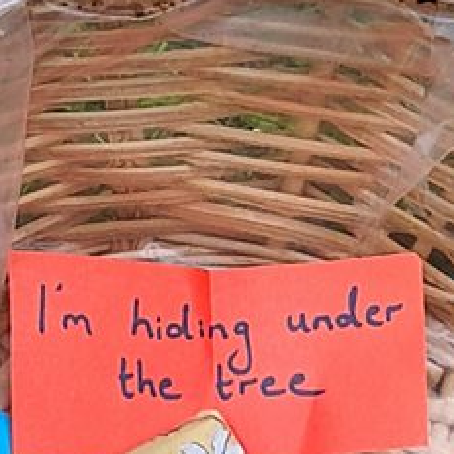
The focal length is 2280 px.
**The orange paper note at (x=218, y=357) — real length? (in cm)**
I make the orange paper note at (x=218, y=357) about 12.4cm.

